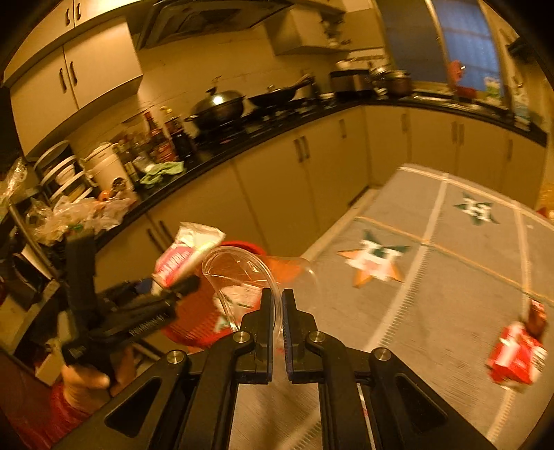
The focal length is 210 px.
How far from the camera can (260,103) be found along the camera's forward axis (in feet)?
3.639

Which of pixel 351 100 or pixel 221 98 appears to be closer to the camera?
pixel 221 98

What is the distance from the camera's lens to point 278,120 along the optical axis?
3.205ft

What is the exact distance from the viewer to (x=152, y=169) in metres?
0.734

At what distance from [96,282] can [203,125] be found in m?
0.881

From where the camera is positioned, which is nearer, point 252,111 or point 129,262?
point 129,262

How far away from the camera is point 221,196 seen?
827 mm

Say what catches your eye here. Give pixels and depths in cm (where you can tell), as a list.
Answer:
- packet [184, 252]: 23.4 cm
- clear plastic cup [256, 273]
- red crumpled wrapper [516, 357]
- basket [194, 325]
- grey star-patterned tablecloth [450, 277]: 20.8 cm

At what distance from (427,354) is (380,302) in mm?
90

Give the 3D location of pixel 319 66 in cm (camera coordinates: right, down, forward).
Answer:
(44.0, -164.3, 148.7)

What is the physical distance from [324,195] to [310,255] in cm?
38.5

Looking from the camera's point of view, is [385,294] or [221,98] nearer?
[385,294]

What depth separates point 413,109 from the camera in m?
0.961

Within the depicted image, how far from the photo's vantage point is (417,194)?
0.352m

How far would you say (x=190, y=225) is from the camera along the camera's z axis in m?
0.269

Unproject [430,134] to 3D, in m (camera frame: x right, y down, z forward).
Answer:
(1.039, -0.690, 0.978)

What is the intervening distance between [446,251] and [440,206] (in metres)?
0.119

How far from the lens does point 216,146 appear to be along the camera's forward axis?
85.7 centimetres
